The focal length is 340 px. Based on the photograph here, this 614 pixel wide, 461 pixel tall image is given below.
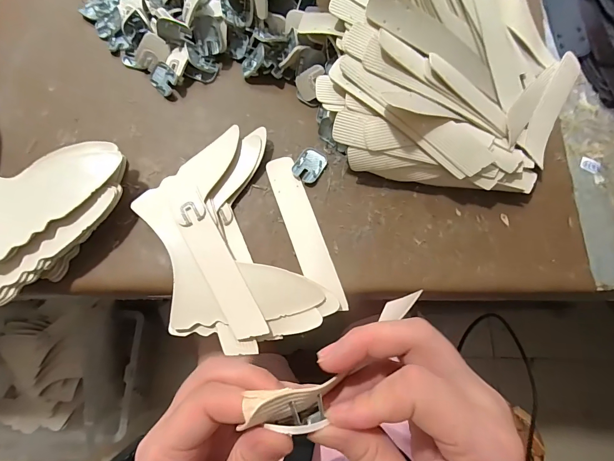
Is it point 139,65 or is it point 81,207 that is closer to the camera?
point 81,207

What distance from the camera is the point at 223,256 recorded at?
0.326 meters

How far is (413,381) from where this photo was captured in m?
0.144

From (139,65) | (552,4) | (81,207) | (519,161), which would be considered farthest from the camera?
(552,4)

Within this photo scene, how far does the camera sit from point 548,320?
3.374 ft

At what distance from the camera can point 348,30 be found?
0.319m

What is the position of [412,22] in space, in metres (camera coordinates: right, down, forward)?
(0.102, -0.202, 0.325)

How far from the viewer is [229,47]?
407 millimetres

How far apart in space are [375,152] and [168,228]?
0.716 feet

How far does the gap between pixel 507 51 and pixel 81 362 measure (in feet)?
3.116

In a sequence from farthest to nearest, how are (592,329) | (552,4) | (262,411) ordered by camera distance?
(592,329) → (552,4) → (262,411)

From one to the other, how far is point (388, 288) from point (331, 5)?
27.8 centimetres

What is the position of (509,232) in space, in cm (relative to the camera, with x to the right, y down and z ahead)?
(21.5, 0.3, 35.5)

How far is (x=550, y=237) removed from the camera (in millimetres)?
354

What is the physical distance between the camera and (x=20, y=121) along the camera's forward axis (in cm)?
37.4

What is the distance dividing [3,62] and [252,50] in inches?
11.90

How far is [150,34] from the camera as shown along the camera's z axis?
1.259 feet

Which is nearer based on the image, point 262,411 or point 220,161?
point 262,411

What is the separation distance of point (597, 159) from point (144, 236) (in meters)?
0.511

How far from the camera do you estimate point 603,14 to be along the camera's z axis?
429 millimetres

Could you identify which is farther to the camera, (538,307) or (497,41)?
(538,307)

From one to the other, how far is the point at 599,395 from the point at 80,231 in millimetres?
1363

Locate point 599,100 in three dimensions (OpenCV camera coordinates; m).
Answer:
(0.354, -0.158, 0.406)
